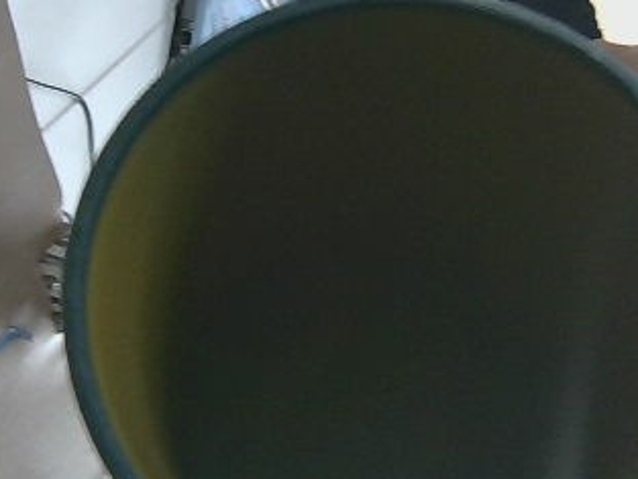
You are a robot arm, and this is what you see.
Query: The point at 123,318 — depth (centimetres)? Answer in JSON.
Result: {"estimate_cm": 12.9}
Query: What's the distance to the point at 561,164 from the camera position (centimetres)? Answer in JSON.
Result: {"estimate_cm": 13.9}
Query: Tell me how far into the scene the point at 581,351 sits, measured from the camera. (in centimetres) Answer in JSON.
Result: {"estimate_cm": 14.6}
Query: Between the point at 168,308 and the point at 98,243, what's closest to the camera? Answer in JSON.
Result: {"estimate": "point at 98,243"}
